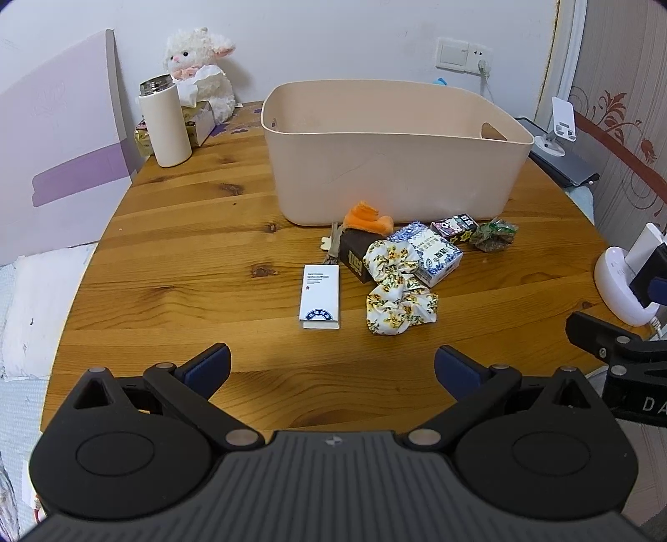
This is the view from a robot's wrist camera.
nearest pick (the blue-white box at (434, 252), the plush lamb at (200, 71)) ... the blue-white box
viewer distance to the beige plastic bin at (392, 175) ... 278 millimetres
proximity winner the tissue box at (200, 119) vs the wooden table at (188, 259) ... the wooden table
shallower of the floral scrunchie at (396, 288) and the green packet at (494, 234) ... the floral scrunchie
